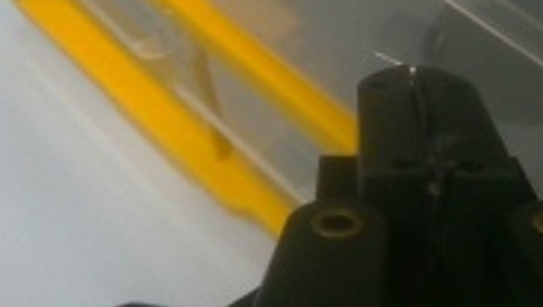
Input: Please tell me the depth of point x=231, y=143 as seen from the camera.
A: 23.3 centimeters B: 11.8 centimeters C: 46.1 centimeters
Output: A
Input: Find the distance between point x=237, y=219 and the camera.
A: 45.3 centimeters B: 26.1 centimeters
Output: B
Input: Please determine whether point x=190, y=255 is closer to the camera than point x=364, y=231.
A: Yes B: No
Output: B
